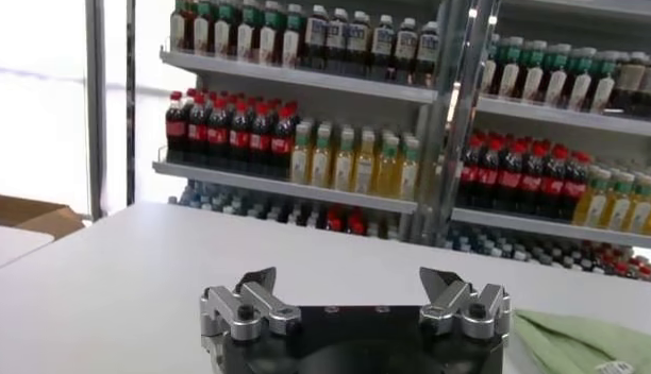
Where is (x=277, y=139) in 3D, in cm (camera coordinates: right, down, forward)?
(-15.5, -15.1, 113.1)

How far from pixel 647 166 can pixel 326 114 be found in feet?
4.133

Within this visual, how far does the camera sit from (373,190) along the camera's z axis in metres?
1.157

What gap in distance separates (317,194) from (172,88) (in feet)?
3.516

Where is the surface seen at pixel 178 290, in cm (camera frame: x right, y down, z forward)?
(-17.0, 11.9, 40.3)

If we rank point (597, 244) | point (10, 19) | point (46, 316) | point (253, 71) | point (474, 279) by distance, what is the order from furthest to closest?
point (10, 19), point (597, 244), point (253, 71), point (474, 279), point (46, 316)

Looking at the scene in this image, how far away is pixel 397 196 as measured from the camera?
114.6 cm

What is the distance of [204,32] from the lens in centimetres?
109.0

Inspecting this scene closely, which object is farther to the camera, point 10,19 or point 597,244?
point 10,19

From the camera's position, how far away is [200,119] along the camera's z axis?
1.135m

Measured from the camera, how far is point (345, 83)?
107.2 centimetres

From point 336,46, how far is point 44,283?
960mm

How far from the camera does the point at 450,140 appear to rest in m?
0.989

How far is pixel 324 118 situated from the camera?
137.3cm

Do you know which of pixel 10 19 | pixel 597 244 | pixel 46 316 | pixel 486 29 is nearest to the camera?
pixel 46 316

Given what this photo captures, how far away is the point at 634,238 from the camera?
1096 mm

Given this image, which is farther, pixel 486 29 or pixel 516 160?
pixel 516 160

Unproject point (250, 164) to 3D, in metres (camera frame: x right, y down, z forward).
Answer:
(-0.247, -0.075, 1.161)

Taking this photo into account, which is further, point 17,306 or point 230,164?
point 230,164

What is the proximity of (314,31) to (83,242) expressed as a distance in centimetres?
87.7

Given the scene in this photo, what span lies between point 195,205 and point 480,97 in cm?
103.1

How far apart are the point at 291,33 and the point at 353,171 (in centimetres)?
47.2

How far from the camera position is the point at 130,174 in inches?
42.63
